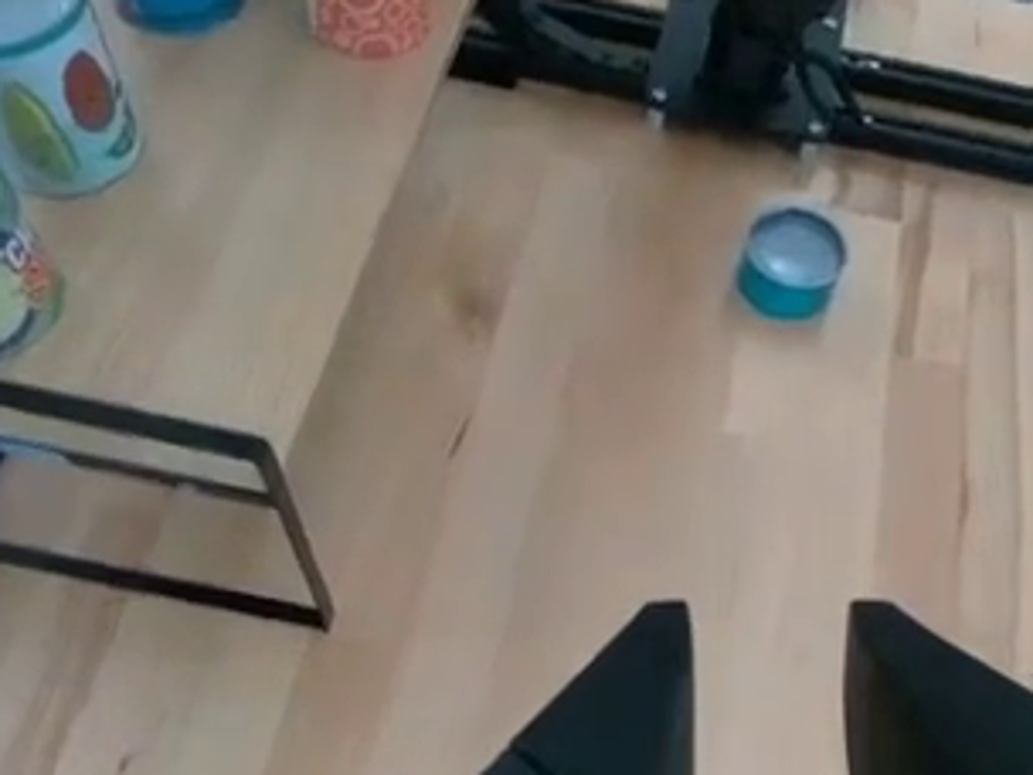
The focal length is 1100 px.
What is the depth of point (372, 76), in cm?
54.4
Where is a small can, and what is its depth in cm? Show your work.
Position in the image: (796, 243)
Edges: (774, 318), (811, 205)
Apparent size = √((811 − 774)² + (318 − 205)²) = 119 px
True size ≈ 7.7 cm
Distance from the camera = focal length × true size / apparent size = 1100 × 7.7 / 119 = 71.2 cm
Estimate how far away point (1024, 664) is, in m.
0.592
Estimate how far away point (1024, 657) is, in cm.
59.3
